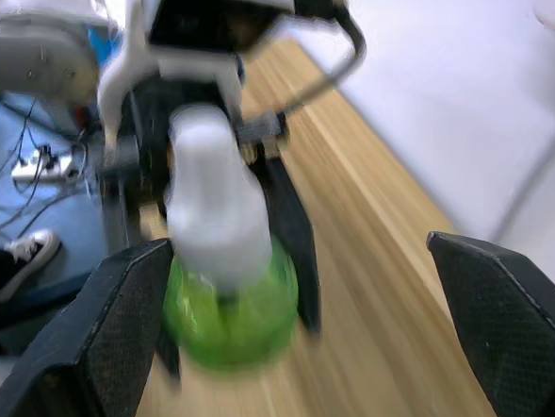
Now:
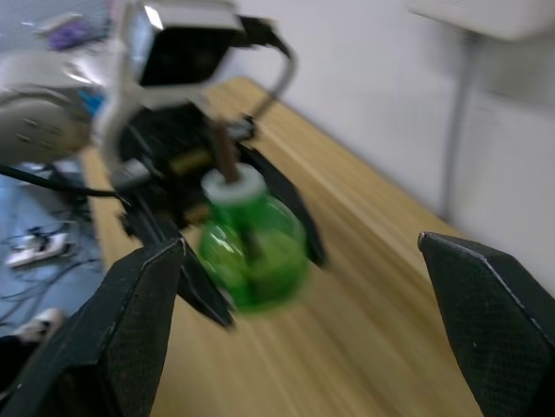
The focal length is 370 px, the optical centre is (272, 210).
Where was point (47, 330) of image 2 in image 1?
[38, 252]
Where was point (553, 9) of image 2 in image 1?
out of view
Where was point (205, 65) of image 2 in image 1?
moved
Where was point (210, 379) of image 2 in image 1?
[195, 379]
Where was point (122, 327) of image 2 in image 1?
on the gripper
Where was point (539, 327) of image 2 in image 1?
on the gripper
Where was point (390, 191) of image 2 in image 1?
[432, 212]
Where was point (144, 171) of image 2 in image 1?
moved
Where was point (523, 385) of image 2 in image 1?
on the gripper
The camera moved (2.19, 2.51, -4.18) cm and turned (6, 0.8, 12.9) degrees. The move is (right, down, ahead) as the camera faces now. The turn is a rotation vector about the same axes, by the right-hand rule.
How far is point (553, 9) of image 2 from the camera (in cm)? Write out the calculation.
In image 1: out of view, so can't triangulate
Estimated depth ≈ 17.7 cm
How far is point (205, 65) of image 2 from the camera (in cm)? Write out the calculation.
In image 1: it moved, so can't triangulate
Estimated depth ≈ 18.3 cm
